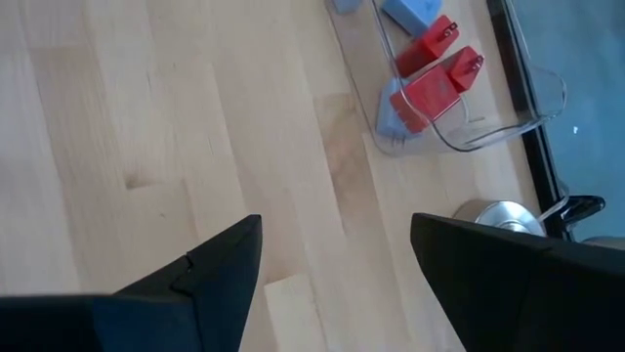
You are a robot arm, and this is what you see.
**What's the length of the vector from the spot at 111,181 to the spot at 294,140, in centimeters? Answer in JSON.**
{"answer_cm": 16.8}

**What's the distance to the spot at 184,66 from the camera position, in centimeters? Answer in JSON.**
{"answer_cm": 29.7}

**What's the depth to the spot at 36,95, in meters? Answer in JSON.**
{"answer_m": 0.257}

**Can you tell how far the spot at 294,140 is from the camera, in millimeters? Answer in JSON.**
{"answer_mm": 325}

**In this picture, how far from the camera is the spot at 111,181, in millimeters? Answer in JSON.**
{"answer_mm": 268}

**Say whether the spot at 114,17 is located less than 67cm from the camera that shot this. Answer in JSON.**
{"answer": true}

